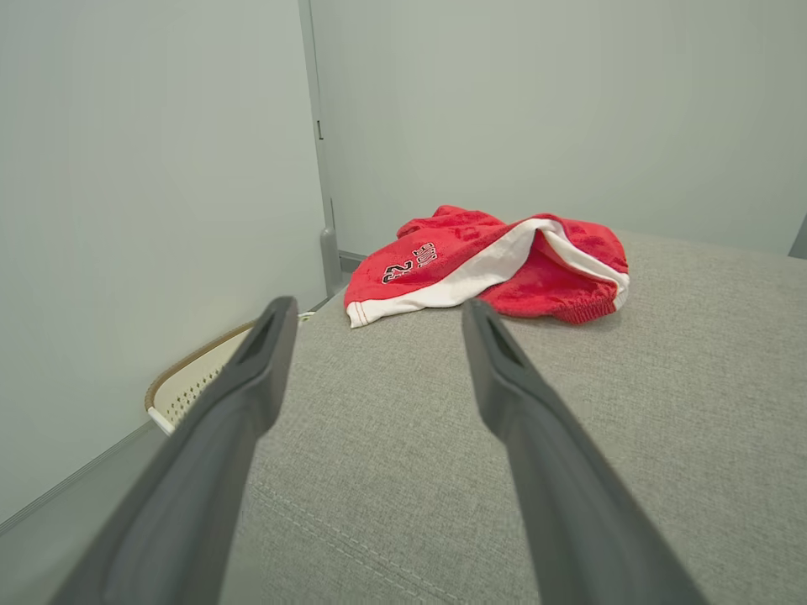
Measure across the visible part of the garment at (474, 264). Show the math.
Actual span ≈ 25.8 cm
Edges: (359, 267), (625, 262)
Apparent span = √((625 - 359)² + (267 - 262)²) = 266 px
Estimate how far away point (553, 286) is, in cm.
33.9
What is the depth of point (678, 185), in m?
0.69
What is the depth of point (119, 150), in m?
0.52
